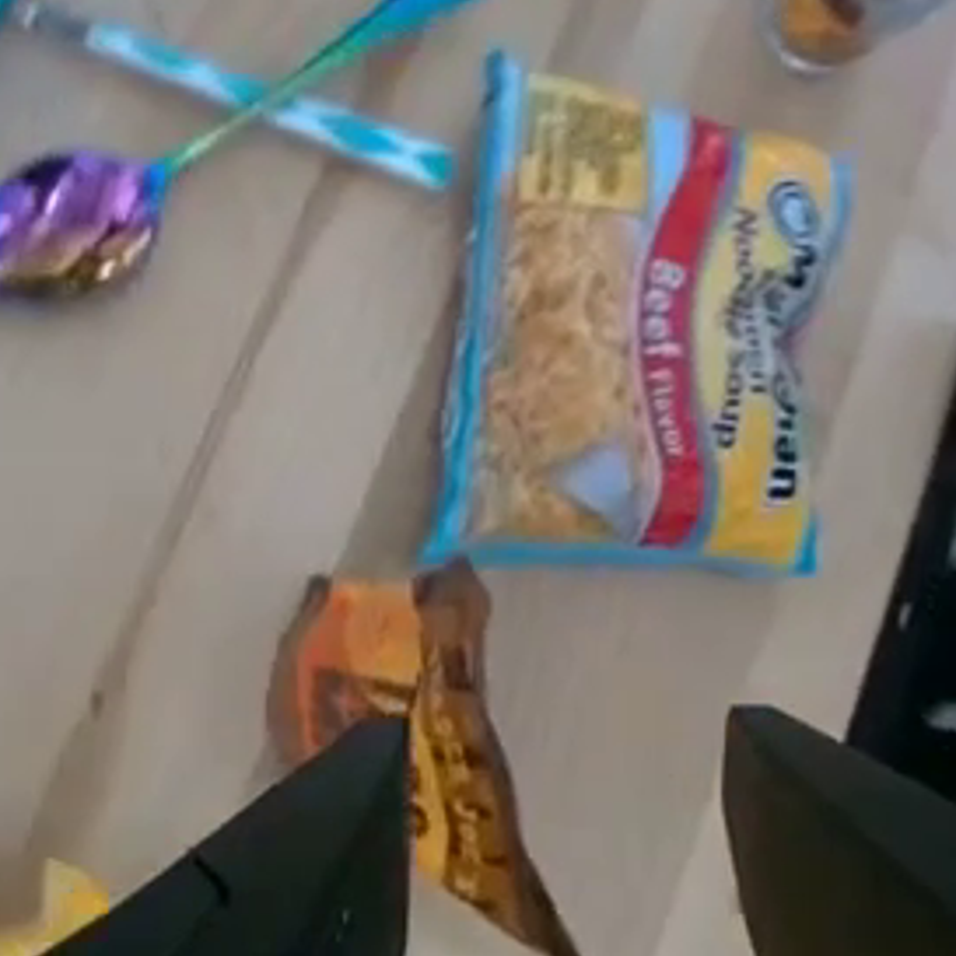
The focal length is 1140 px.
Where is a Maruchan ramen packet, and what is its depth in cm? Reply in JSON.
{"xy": [639, 323], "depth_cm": 30.1}
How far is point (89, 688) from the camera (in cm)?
28.3
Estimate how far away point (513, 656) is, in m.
0.33
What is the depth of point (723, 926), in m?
0.36
